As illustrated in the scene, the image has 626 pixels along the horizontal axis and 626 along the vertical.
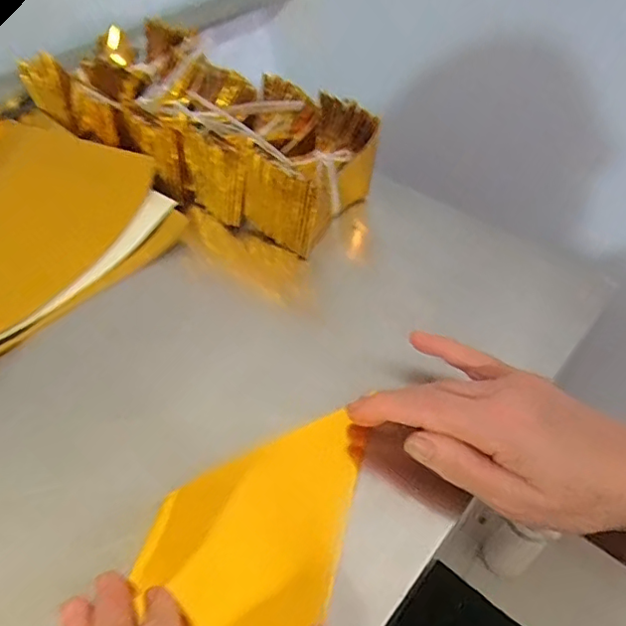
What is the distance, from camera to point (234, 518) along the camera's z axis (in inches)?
11.82

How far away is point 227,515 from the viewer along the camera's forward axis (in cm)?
30.0

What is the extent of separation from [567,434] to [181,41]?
0.468 meters

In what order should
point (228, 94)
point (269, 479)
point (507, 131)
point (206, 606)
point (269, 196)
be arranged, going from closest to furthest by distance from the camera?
point (206, 606)
point (269, 479)
point (269, 196)
point (228, 94)
point (507, 131)

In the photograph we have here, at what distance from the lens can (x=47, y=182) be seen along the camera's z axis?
23.29 inches

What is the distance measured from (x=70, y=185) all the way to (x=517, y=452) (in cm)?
53.1

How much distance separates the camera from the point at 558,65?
566 millimetres

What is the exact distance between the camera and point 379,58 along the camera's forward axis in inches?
31.44

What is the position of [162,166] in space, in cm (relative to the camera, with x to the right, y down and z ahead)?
(-12.1, -11.7, 44.5)

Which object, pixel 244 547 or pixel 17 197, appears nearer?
pixel 244 547

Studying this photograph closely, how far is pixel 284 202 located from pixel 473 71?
418 millimetres

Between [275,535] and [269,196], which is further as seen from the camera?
[269,196]

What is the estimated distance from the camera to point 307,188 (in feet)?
1.242

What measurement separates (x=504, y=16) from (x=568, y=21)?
90 mm

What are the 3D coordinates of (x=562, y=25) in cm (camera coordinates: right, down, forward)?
(22.6, -26.0, 50.3)

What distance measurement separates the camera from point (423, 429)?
0.957 ft

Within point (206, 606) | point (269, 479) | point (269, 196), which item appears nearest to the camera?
point (206, 606)

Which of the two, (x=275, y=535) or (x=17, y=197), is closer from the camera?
(x=275, y=535)

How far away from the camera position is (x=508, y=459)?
27.7cm

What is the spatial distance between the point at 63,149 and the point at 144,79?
0.136 m

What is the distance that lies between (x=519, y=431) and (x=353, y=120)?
0.268 m

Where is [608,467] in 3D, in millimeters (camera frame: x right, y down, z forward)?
(147, 77, 276)

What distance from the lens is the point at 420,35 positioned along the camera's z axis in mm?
709
